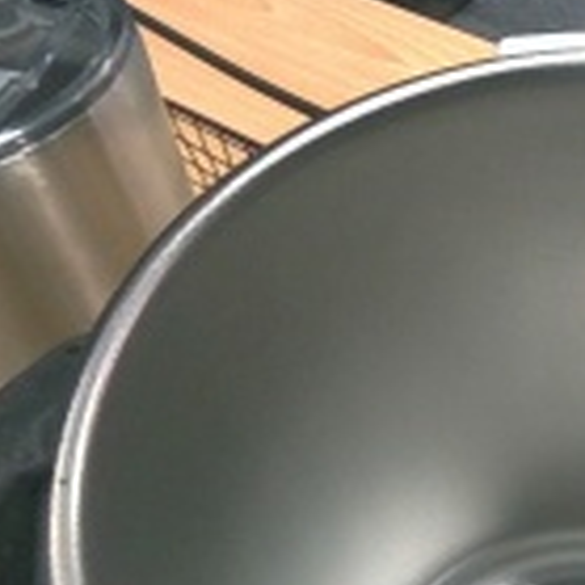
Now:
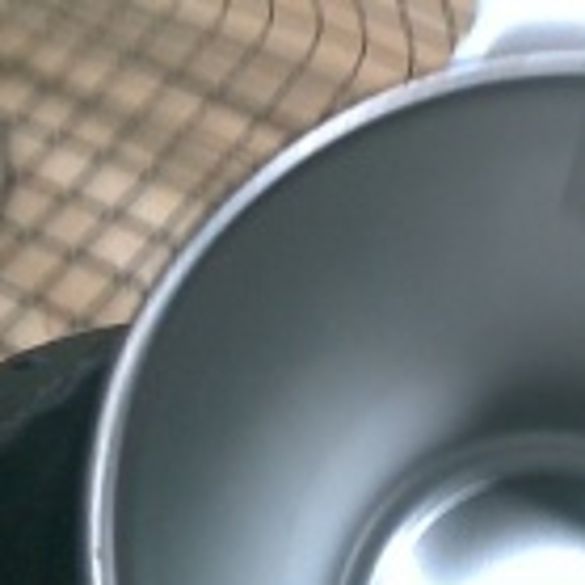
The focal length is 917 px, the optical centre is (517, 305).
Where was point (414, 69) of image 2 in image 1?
hidden
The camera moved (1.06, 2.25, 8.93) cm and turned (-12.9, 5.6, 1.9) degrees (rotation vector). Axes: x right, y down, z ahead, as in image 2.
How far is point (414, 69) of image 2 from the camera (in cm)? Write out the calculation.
Match in image 1: hidden, so can't triangulate
Depth ≈ 23.1 cm
